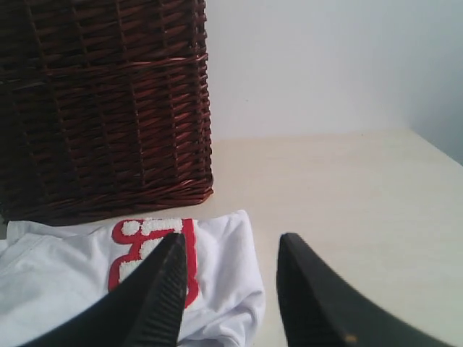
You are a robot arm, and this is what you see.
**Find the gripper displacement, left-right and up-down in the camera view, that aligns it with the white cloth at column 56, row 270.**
left: 17.2 centimeters / down: 15.6 centimeters

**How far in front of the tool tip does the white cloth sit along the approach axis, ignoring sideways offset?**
~19.9 centimeters

